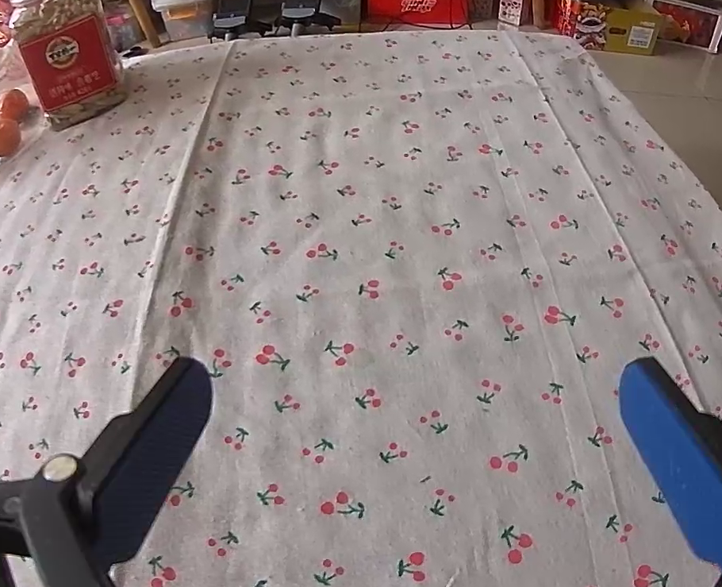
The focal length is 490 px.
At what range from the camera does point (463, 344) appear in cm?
25.1

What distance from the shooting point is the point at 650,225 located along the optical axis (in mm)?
289

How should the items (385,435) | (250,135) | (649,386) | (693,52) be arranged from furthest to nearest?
(693,52) → (250,135) → (385,435) → (649,386)

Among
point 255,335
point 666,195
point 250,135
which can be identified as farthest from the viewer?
point 250,135

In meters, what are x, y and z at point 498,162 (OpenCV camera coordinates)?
(0.099, -0.094, 0.334)

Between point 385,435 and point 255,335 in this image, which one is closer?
point 385,435

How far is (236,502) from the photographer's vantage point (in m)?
0.206

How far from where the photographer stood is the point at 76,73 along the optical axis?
0.361 m

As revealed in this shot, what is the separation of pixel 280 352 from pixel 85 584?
206 millimetres

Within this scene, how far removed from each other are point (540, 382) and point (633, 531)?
9.1cm

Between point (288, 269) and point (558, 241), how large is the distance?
0.168 metres

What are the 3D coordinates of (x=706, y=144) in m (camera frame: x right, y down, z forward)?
(0.761, -0.308, 0.844)

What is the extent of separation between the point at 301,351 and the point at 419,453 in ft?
0.267

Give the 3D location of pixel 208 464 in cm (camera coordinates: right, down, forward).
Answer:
(-7.4, 8.3, 21.7)

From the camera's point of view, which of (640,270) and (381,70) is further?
(381,70)

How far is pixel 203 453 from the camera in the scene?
221 mm

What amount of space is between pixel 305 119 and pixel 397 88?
8.9 cm

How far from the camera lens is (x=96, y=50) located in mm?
357

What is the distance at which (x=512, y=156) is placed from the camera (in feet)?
1.108

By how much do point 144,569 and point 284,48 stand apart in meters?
0.462

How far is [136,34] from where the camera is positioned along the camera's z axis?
116.4cm

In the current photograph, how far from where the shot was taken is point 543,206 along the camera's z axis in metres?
0.307

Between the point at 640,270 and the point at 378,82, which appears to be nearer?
the point at 640,270
